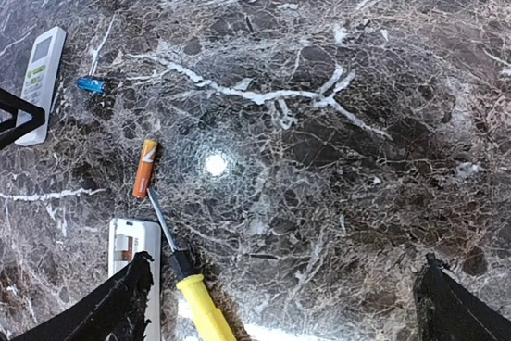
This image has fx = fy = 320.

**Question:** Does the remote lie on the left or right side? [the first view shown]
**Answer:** left

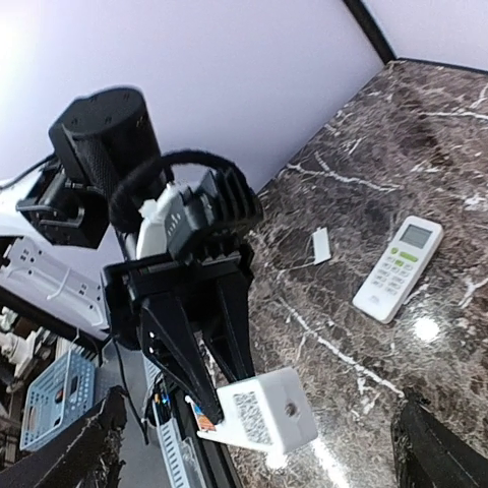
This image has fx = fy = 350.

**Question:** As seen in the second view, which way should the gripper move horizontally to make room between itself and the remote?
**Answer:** left

